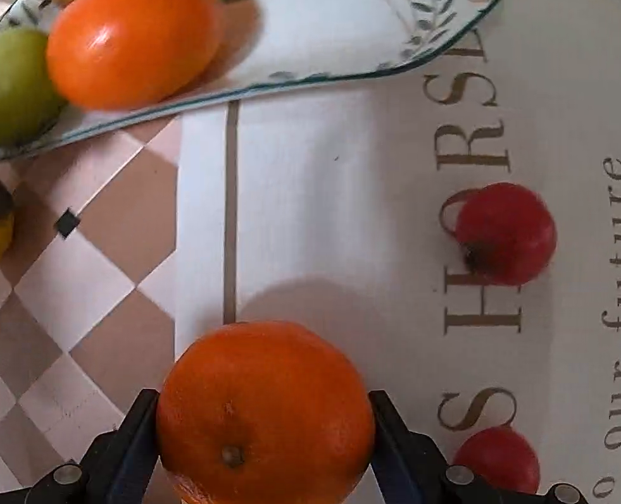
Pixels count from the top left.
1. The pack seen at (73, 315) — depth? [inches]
not in view
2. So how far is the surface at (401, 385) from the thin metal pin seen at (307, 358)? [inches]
no thin metal pin visible
